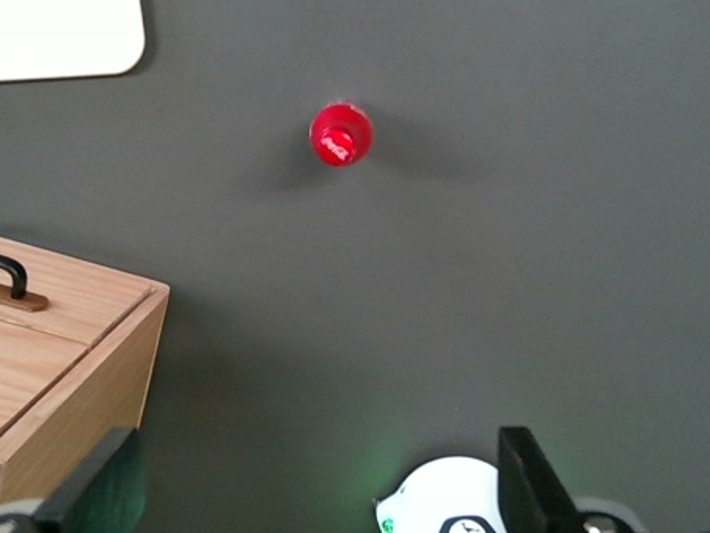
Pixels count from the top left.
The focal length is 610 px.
distance camera to point (492, 516) - 0.663 m
point (333, 175) depth (from camera) - 0.617 m
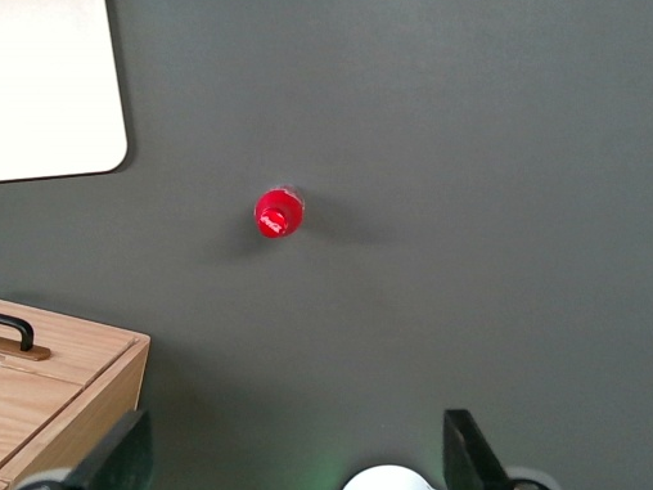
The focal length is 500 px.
distance camera to point (210, 320) - 0.668 m
point (399, 8) depth (from camera) - 0.606 m
